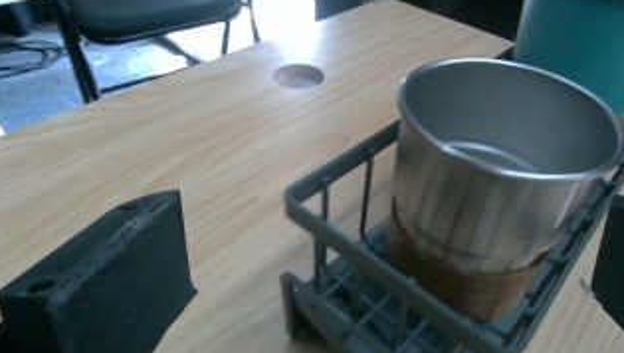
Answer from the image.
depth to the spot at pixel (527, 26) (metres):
0.199
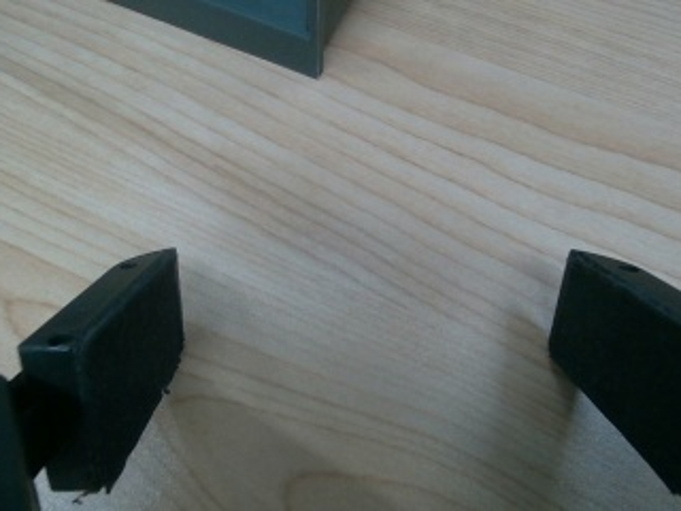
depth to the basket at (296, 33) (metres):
0.128
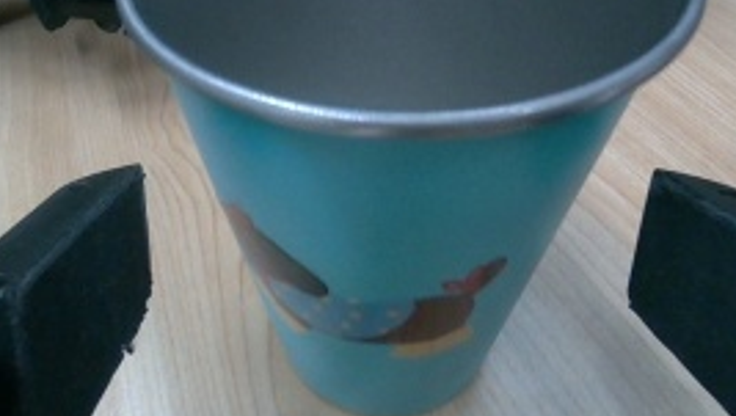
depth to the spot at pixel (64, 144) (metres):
0.222
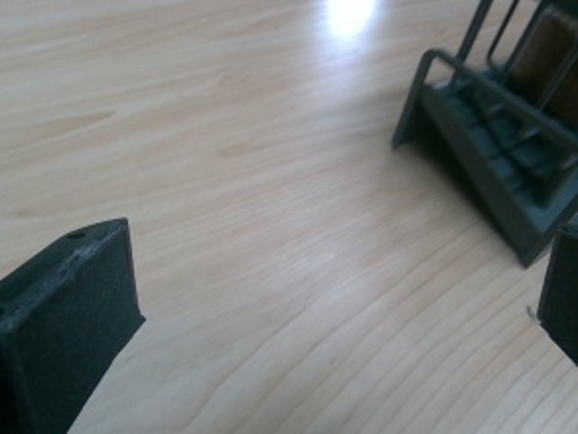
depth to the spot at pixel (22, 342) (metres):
0.059
